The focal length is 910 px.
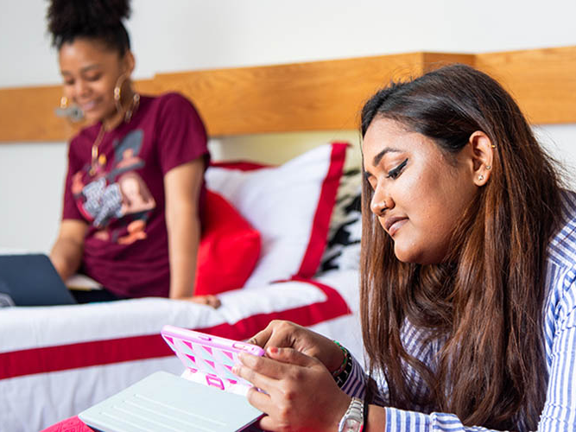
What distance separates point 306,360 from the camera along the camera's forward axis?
1030mm

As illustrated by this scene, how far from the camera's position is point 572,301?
958mm

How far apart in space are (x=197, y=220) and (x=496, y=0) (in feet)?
3.05

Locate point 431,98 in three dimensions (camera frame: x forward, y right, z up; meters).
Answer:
(1.09, 0.17, 0.14)

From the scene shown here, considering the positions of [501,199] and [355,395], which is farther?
[355,395]

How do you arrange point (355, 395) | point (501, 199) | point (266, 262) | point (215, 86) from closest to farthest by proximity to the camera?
point (501, 199) → point (355, 395) → point (266, 262) → point (215, 86)

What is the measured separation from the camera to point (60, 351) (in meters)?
1.76

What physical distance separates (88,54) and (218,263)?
62 centimetres

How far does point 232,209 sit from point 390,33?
0.66m

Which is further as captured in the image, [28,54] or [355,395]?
[28,54]

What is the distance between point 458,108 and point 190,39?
78.3 inches

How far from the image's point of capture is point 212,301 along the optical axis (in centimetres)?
200

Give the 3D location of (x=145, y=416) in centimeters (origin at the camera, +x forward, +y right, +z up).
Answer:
(111, -17, -24)

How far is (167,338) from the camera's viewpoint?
110 cm

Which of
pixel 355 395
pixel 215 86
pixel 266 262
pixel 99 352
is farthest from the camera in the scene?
pixel 215 86

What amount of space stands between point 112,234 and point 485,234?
4.88ft

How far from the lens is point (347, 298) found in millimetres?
2146

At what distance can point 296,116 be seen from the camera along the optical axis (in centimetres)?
257

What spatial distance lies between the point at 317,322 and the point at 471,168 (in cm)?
102

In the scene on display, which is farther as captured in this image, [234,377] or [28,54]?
[28,54]

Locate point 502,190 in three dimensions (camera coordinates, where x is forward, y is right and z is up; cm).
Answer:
(104, 25, 3)

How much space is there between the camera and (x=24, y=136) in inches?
133

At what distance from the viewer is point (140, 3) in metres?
3.05
